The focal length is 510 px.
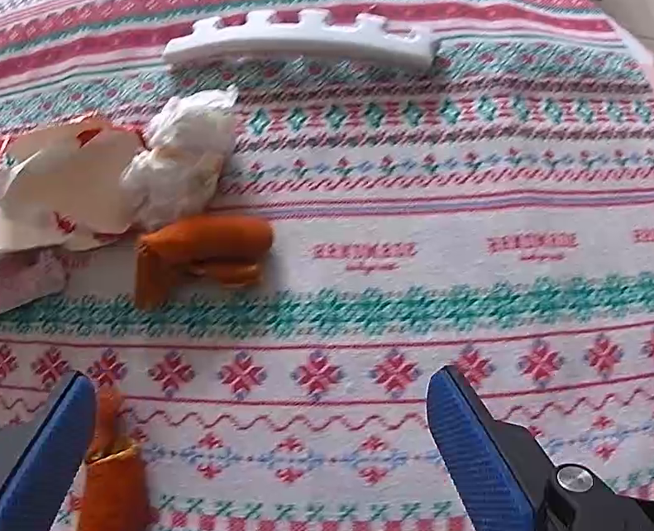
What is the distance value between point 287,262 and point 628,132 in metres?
0.179

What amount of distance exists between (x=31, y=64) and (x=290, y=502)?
0.286 m

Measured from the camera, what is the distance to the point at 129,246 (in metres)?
0.212

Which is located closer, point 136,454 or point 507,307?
point 136,454

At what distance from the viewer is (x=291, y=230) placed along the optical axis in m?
0.209

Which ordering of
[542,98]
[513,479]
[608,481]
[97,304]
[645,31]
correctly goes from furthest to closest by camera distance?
1. [645,31]
2. [542,98]
3. [97,304]
4. [608,481]
5. [513,479]

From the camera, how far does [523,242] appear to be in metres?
0.199

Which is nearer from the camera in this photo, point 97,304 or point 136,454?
point 136,454

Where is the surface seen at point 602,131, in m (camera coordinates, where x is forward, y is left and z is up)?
(0.217, -0.136, 0.063)

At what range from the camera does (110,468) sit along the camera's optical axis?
157 millimetres

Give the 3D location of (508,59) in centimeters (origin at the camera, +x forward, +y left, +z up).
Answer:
(23.1, -9.4, 10.1)

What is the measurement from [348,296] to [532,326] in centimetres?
7.4

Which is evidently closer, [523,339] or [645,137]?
[523,339]

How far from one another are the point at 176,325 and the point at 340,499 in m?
0.093

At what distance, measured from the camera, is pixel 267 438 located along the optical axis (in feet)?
0.582

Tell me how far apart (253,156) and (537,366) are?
0.490ft

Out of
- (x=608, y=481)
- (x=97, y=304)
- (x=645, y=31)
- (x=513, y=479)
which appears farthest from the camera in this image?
(x=645, y=31)

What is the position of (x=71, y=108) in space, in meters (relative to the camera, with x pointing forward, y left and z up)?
(0.244, 0.138, 0.086)

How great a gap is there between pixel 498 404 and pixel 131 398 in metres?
0.140

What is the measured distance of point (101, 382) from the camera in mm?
188

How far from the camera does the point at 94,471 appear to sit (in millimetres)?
156

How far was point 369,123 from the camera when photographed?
0.742 feet

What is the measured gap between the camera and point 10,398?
18.7cm
